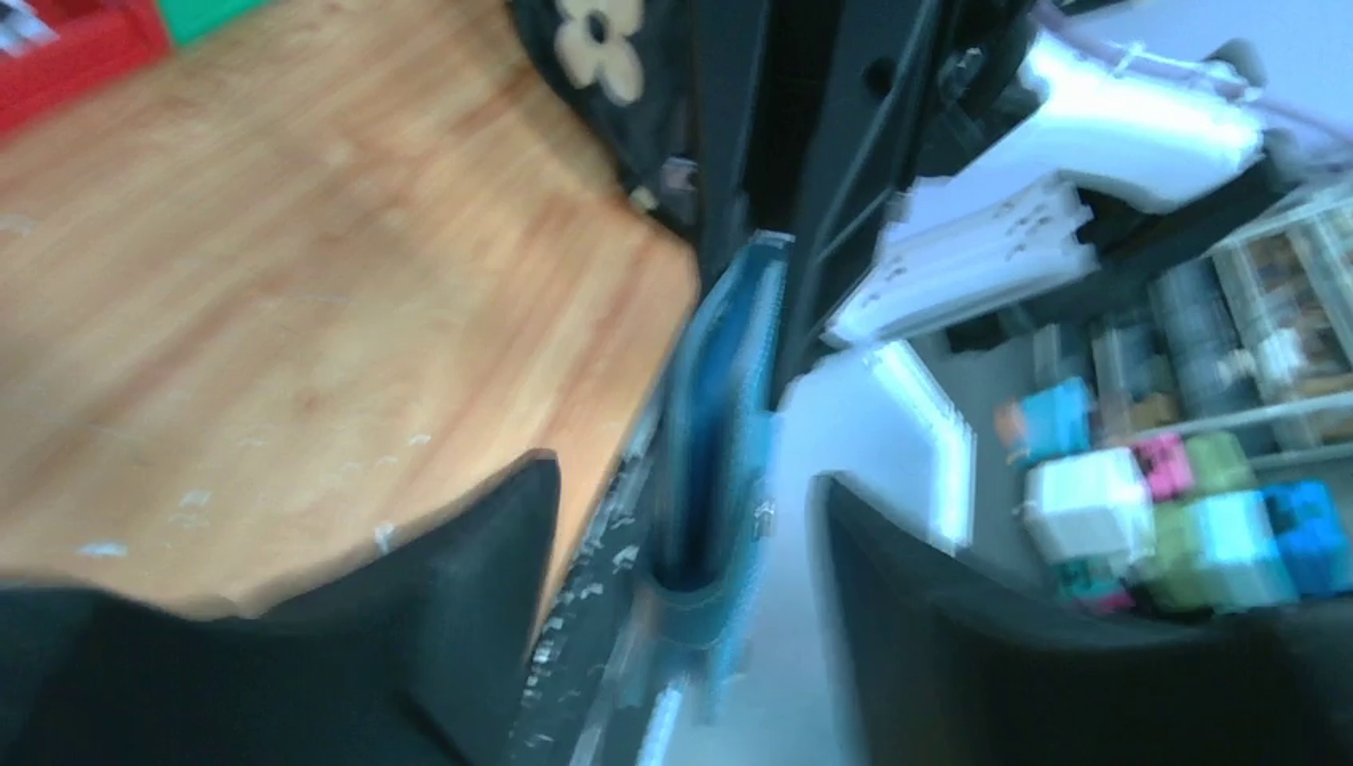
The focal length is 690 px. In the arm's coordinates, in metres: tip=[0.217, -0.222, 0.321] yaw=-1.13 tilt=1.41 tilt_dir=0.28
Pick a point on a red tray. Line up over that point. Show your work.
Red tray: pixel (110, 40)
Where the gripper would land: (264, 615)
Offset right in the image ≈ -0.152 m
Offset up in the image ≈ 0.250 m
Image right, in the arm's axes = (cos(yaw), sin(yaw)) = (cos(-1.13), sin(-1.13)) = (0.427, -0.904)
Image up, in the arm's axes = (-sin(yaw), cos(yaw)) = (0.904, 0.427)
Move = offset right × image right + offset up × image up = -0.152 × (0.427, -0.904) + 0.250 × (0.904, 0.427) = (0.161, 0.244) m
Target = tip + move = (0.217, -0.222) + (0.161, 0.244) = (0.378, 0.022) m
Distance to move = √(0.161² + 0.244²) = 0.292 m
Lined up before moving (within 0.02 m)? 0.292 ≥ 0.02, so no
